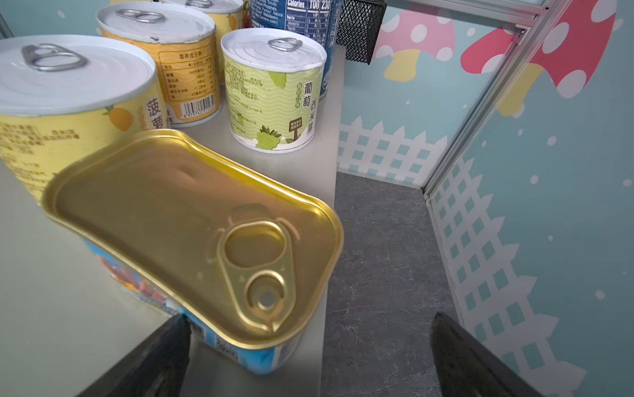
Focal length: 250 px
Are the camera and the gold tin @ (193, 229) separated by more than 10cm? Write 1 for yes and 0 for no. 0
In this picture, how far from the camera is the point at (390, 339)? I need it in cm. About 46.2cm.
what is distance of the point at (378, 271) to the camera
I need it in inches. It's roughly 21.6in from the lens.
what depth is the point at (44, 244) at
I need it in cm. I'd say 11.7cm.
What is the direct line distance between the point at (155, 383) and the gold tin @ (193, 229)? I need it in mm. Somewhere around 47mm.
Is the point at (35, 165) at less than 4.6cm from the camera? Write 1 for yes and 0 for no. 0
